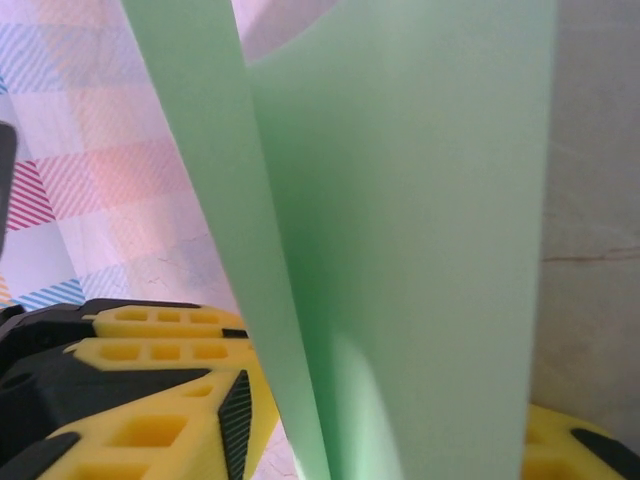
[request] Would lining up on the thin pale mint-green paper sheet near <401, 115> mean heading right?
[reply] yes
